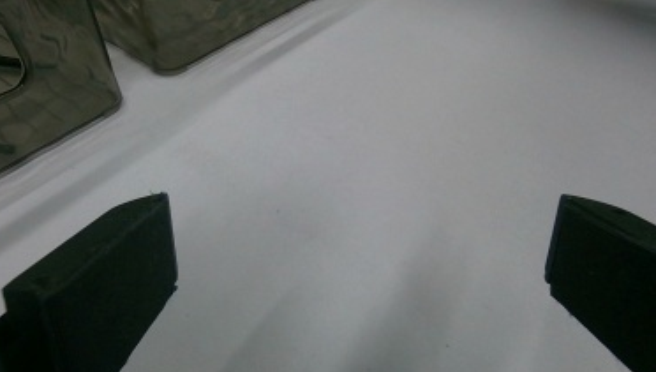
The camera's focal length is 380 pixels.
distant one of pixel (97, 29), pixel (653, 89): Pixel (653, 89).
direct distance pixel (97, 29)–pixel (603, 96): 0.292 m.
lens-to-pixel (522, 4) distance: 0.326 m.
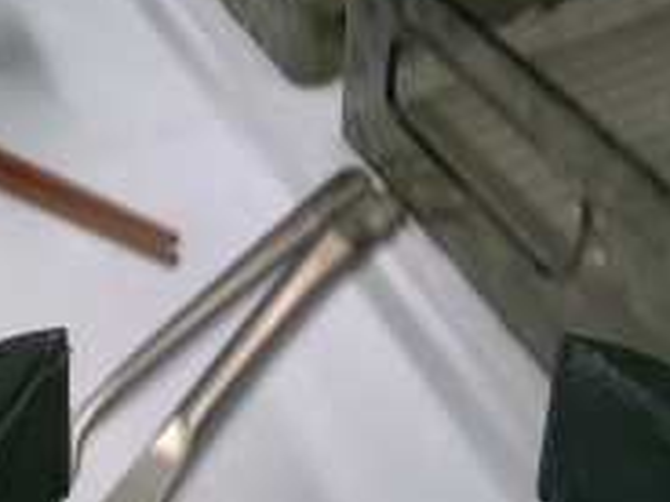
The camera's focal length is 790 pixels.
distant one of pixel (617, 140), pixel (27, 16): Pixel (27, 16).
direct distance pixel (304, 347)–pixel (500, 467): 0.062 m.
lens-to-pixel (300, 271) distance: 0.241 m.
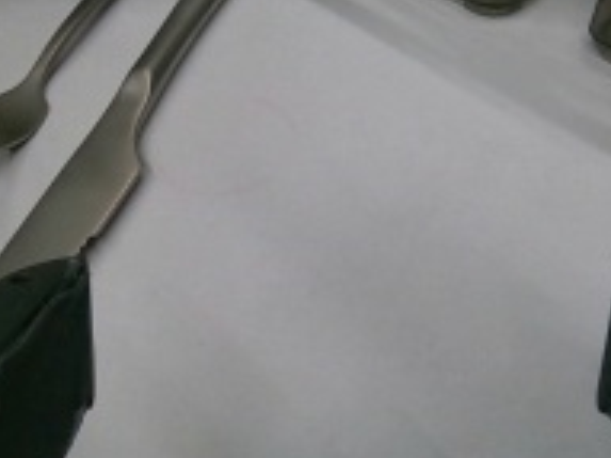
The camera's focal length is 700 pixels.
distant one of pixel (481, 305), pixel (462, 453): Pixel (481, 305).
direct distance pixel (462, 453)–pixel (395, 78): 0.113 m.
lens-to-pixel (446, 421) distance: 0.136 m.
